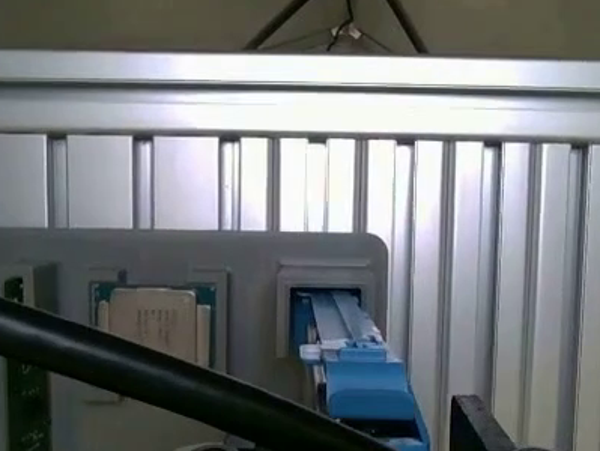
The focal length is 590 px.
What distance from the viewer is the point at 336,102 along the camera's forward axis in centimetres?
27.3

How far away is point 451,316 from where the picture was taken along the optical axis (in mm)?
272

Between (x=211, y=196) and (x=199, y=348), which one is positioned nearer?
(x=199, y=348)

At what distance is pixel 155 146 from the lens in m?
0.27

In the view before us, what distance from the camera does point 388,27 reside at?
3.219 feet

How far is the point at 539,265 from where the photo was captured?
0.27m

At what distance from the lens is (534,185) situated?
27.2 centimetres

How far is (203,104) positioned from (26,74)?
0.08 m

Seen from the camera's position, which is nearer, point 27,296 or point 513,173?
point 27,296

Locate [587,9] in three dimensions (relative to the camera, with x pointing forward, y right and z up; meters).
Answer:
(1.143, 0.557, 0.418)

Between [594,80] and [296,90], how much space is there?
5.37 inches

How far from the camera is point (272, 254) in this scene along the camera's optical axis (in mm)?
265

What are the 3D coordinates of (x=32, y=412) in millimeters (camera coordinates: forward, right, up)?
(255, -116, -82)

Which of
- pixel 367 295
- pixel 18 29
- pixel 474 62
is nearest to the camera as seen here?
pixel 367 295

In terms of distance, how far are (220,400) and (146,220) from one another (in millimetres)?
212

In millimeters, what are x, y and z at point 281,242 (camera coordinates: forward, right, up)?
(266, -8, -8)

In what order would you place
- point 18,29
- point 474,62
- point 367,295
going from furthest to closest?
point 18,29 > point 474,62 > point 367,295

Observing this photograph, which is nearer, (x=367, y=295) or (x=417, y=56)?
(x=367, y=295)

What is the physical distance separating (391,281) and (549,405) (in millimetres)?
96

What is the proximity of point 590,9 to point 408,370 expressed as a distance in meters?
1.12

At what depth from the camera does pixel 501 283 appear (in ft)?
0.89

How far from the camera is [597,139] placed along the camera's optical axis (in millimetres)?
270
